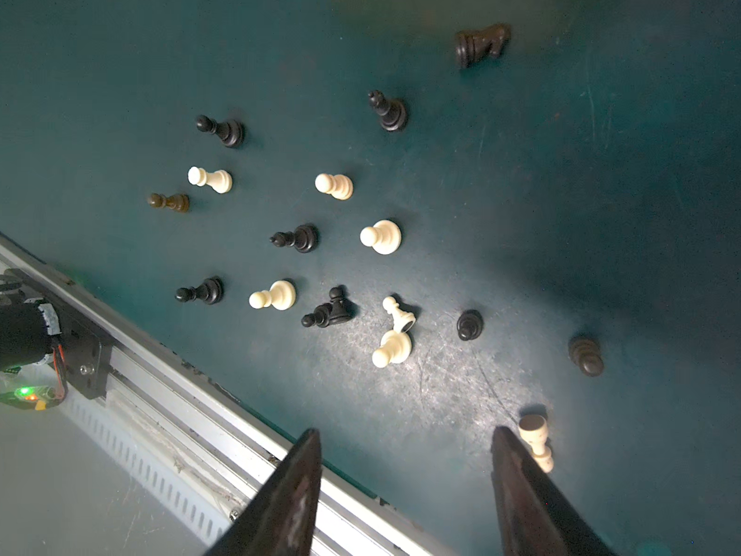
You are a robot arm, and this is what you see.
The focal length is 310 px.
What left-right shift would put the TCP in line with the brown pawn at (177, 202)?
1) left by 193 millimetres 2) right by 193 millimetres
1

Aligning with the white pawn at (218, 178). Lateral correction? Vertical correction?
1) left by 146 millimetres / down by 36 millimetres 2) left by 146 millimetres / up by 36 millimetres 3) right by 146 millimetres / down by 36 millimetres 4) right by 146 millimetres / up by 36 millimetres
2

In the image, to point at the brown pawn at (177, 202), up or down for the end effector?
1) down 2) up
2

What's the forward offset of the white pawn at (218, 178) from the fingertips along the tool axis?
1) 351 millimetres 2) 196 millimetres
2

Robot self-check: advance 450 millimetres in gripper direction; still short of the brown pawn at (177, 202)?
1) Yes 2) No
2

